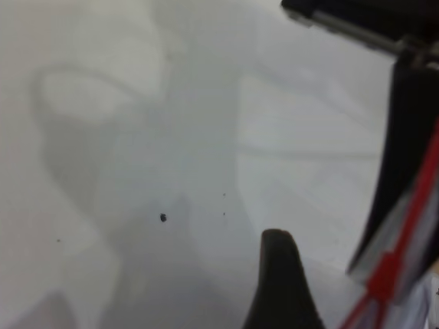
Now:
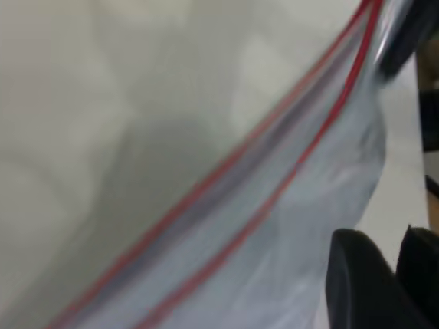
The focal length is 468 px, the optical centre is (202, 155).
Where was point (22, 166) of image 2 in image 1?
out of view
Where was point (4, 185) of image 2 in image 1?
out of view
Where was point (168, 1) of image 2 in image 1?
out of view
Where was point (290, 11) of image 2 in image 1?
out of view
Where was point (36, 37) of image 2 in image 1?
out of view
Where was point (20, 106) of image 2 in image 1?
out of view
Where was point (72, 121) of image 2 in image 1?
out of view
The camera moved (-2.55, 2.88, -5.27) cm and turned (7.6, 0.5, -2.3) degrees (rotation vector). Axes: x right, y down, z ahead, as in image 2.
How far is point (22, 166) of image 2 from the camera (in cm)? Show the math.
In image 1: out of view, so can't triangulate
Depth: about 22.4 cm
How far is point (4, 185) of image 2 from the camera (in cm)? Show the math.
In image 1: out of view, so can't triangulate
Depth: about 21.6 cm
